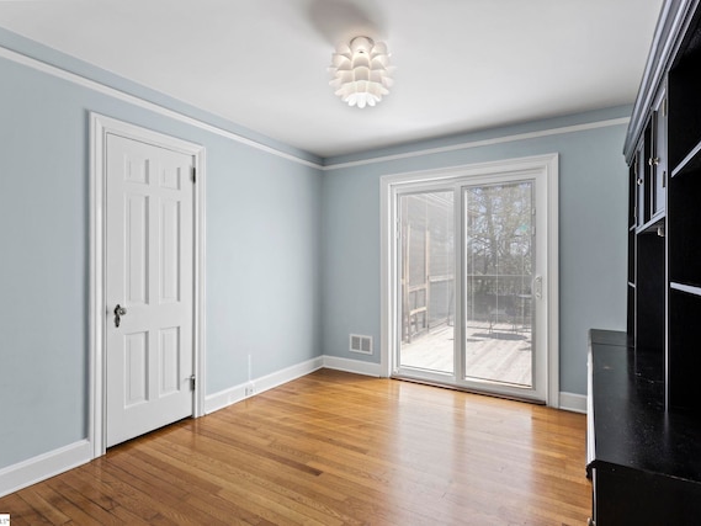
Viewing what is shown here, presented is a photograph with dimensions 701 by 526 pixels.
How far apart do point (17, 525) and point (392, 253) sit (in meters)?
3.45

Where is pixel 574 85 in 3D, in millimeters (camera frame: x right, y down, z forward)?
(1610, -1272, 2805)

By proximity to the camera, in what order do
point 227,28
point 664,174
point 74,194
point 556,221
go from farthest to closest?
1. point 556,221
2. point 74,194
3. point 227,28
4. point 664,174

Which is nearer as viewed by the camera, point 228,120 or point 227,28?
point 227,28

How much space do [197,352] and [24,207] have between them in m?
1.58

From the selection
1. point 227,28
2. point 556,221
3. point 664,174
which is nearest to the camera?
point 664,174

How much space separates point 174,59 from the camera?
2553 mm

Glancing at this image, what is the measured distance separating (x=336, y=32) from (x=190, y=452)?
2778 mm

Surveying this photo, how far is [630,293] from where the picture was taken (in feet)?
9.65

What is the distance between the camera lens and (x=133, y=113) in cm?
292

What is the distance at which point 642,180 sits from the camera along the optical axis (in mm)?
2209

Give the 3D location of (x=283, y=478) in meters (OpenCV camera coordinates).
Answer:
(-0.39, 1.28, 2.40)

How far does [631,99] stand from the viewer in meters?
3.00

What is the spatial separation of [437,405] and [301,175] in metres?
2.79

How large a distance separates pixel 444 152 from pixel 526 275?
146cm

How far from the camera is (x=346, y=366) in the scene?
4.68m

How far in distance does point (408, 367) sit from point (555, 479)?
2.16 metres

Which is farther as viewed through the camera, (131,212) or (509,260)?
(509,260)

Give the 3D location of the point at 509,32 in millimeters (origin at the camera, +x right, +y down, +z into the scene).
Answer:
(875, -1266, 2166)

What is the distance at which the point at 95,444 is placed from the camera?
8.83 feet

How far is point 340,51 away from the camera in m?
2.25

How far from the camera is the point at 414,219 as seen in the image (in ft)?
14.2

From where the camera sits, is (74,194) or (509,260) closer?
(74,194)
